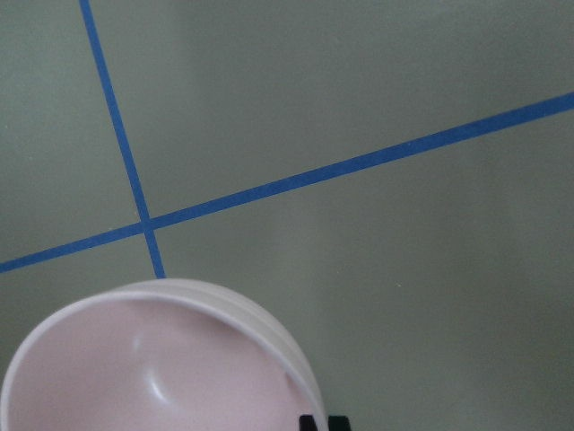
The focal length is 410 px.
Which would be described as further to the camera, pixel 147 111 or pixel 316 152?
pixel 147 111

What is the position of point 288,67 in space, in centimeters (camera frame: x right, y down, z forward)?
(0.1, -10.8, 30.6)

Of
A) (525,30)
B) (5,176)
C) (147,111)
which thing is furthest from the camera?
(5,176)

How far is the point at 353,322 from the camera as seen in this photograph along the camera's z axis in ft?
1.015

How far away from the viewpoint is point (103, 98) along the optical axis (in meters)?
0.361

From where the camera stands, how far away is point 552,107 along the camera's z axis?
0.841 ft

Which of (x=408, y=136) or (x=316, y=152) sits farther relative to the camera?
(x=316, y=152)

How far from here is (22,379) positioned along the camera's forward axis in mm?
163

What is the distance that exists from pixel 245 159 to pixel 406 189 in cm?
12.4

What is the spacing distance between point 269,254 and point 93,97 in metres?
0.210

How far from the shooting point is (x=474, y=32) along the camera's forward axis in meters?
0.266

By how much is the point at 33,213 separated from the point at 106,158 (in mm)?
104

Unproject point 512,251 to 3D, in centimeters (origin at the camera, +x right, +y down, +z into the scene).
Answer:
(14.8, 2.5, 27.1)

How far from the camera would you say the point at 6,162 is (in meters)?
0.405

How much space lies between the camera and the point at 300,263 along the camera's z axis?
0.318 meters

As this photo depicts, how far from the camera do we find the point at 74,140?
0.375 m

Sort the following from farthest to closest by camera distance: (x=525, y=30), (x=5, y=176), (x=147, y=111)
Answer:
1. (x=5, y=176)
2. (x=147, y=111)
3. (x=525, y=30)

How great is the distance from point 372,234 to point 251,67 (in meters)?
0.155

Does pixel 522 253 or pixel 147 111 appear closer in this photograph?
pixel 522 253

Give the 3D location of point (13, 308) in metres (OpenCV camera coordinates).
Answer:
(-0.279, 0.096, 0.419)

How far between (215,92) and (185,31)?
0.183ft

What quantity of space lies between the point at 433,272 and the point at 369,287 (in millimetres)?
47

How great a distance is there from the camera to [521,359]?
27.5 cm
